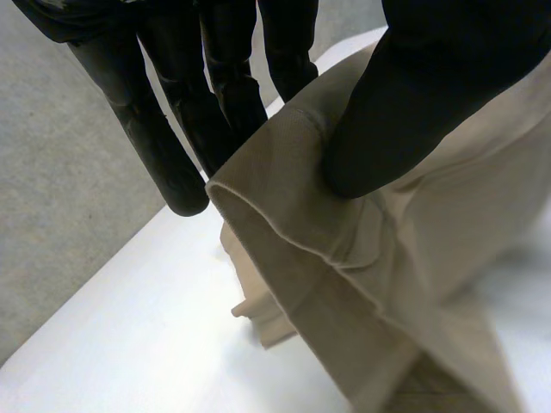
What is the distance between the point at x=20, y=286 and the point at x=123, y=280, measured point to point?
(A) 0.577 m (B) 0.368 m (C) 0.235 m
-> C
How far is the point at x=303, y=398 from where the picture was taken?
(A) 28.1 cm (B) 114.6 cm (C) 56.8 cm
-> A
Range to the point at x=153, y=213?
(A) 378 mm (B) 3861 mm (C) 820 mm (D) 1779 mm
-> C
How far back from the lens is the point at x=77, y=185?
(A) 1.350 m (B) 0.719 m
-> B
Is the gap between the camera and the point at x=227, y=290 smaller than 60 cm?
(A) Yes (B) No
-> A
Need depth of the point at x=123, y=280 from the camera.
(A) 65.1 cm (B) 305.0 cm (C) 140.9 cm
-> A
